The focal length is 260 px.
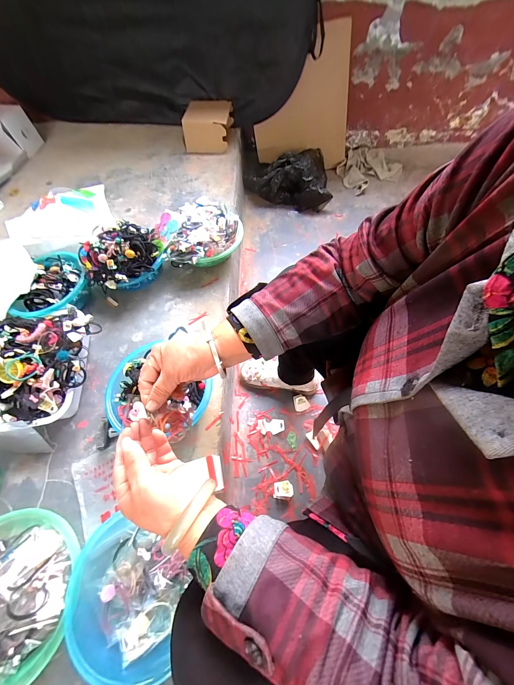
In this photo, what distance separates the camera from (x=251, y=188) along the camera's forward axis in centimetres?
125.7

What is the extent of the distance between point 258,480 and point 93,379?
50.1 centimetres

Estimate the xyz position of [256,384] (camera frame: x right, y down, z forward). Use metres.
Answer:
(0.000, 0.127, 0.799)

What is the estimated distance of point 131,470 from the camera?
26.8 cm

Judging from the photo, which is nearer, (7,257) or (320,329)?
(320,329)

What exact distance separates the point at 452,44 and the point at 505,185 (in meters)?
1.60

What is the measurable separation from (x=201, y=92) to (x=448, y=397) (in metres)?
1.60

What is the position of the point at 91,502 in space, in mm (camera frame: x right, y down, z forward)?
(-335, 326, 535)

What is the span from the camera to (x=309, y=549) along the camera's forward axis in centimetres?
25.4

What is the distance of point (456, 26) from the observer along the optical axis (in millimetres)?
1049

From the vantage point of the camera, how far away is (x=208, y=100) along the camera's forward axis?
3.829 ft

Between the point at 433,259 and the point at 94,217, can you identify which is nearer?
the point at 433,259

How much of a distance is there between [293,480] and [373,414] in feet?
1.81

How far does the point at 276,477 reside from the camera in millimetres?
703

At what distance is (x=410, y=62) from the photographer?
1119 millimetres

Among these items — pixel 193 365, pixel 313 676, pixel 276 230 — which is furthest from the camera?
pixel 276 230

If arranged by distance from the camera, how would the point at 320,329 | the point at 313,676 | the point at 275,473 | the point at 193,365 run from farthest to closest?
the point at 275,473, the point at 320,329, the point at 193,365, the point at 313,676

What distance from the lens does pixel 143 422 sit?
0.33 metres

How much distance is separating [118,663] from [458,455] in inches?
22.28

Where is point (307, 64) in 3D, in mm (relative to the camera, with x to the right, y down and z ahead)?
(199, -1088, 1034)

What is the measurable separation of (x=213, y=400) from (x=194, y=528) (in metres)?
0.37

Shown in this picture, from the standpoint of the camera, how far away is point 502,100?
124.8 cm

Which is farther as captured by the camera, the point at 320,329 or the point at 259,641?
the point at 320,329
